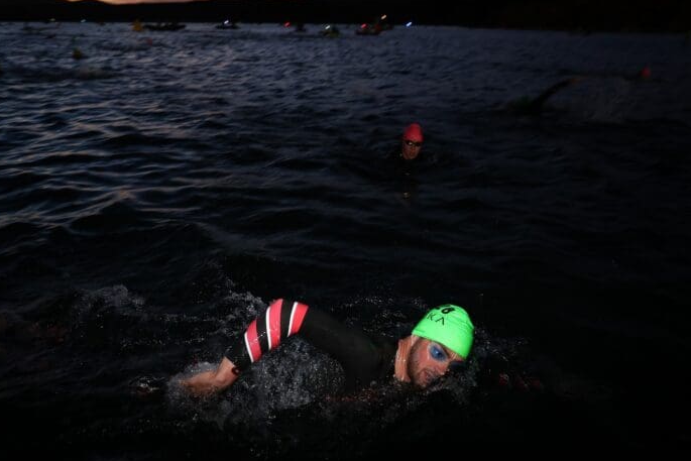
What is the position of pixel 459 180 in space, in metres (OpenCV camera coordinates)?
(2.47, -1.08, 9.10)

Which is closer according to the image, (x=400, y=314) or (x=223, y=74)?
(x=400, y=314)

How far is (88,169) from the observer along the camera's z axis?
9.06 m

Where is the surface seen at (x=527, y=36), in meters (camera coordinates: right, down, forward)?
(25.77, -27.41, 60.17)

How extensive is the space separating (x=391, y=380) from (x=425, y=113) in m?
13.5

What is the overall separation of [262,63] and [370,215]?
88.6ft

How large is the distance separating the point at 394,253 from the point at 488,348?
2.12m

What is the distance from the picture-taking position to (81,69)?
2463 cm

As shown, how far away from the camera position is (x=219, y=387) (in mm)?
3439

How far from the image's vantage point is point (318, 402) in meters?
3.84

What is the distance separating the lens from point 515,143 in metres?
11.8

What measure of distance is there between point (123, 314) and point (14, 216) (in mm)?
3770

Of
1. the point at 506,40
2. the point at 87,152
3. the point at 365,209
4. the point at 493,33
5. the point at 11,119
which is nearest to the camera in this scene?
the point at 365,209

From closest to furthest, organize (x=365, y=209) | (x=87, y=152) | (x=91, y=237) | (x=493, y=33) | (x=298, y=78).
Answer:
(x=91, y=237) < (x=365, y=209) < (x=87, y=152) < (x=298, y=78) < (x=493, y=33)

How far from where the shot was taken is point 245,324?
4826mm

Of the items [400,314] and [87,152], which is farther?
[87,152]

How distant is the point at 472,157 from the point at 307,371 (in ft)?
26.0

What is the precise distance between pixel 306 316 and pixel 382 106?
1462 cm

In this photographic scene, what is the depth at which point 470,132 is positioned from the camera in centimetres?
1304

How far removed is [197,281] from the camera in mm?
5458

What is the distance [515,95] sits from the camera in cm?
1934

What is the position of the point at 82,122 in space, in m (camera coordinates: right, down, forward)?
(-8.02, -3.28, 12.91)
